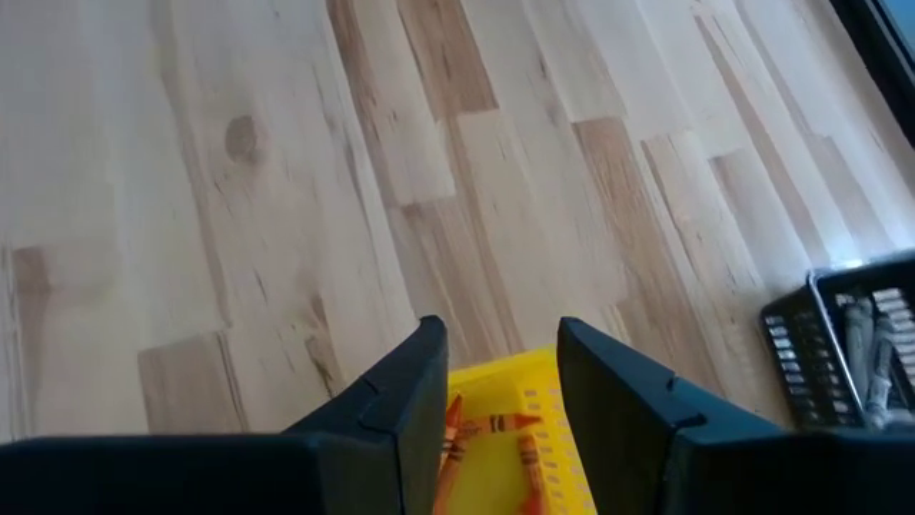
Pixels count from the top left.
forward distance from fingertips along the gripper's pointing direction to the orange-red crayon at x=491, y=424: 8.8 centimeters
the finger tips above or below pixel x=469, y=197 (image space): below
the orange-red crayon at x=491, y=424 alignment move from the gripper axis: 0.1 centimeters right and 10.0 centimeters down
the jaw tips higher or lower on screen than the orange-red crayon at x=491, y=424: higher
